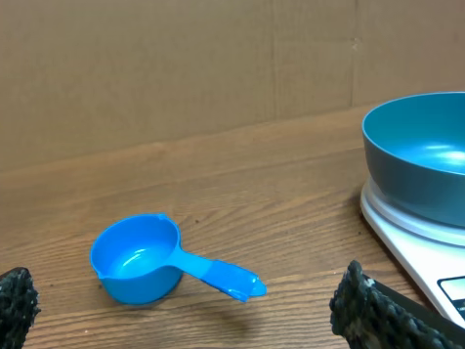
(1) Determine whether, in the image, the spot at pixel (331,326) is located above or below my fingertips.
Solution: Below.
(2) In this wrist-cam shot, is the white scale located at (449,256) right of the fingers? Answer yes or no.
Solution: Yes.
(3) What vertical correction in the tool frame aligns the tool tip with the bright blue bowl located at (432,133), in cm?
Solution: 4 cm down.
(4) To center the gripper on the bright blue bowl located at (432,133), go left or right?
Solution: Right.
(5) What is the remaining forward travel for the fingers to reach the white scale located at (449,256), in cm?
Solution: Around 13 cm.
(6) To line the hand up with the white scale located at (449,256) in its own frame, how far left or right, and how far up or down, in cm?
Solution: 21 cm right; 10 cm down.
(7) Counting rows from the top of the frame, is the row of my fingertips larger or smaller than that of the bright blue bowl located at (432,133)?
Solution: Larger.
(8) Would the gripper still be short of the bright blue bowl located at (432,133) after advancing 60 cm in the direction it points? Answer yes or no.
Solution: No.
